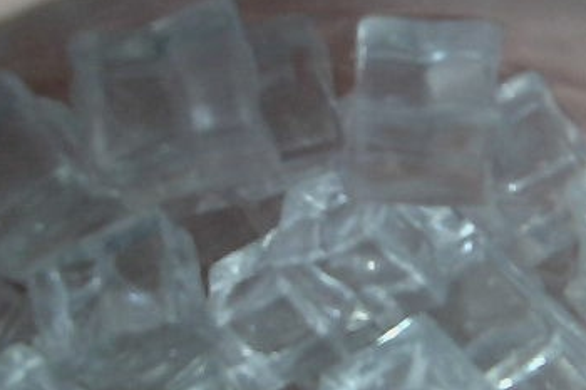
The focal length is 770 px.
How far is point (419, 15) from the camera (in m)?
0.114
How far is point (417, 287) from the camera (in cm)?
13.2
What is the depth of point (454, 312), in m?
0.132
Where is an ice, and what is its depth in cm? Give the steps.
Pixel: (422, 119)
Opposite edges: (415, 201), (430, 22)
Size in the image = sqrt((430 - 415)^2 + (201 - 22)^2) = 180 px
Real size: about 2.9 cm
Depth = focal length * real size / size in the image = 770 * 2.9 / 180 = 12.4 cm
